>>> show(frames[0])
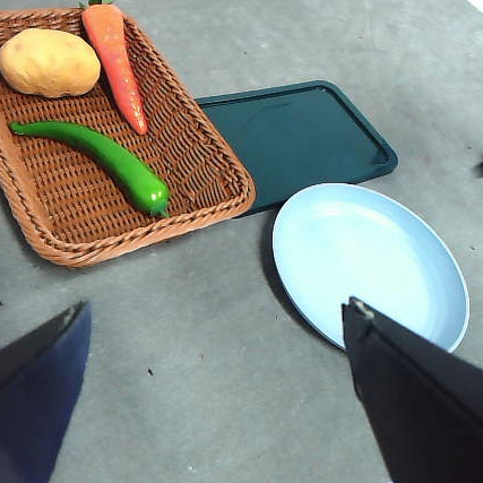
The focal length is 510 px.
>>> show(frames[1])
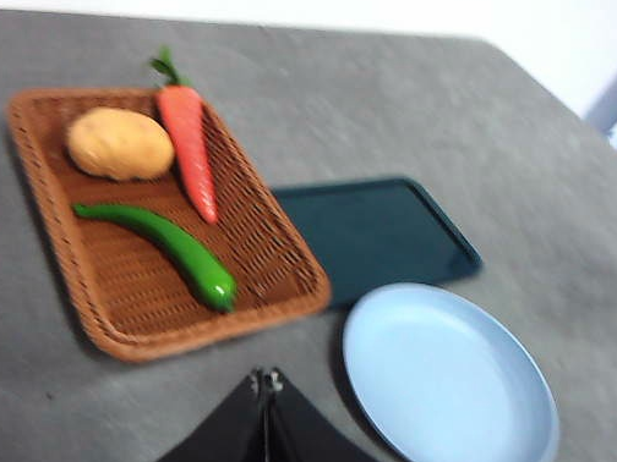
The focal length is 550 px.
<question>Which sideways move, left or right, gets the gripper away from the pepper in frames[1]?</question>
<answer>Right</answer>
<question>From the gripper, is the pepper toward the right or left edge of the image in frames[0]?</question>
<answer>Left</answer>
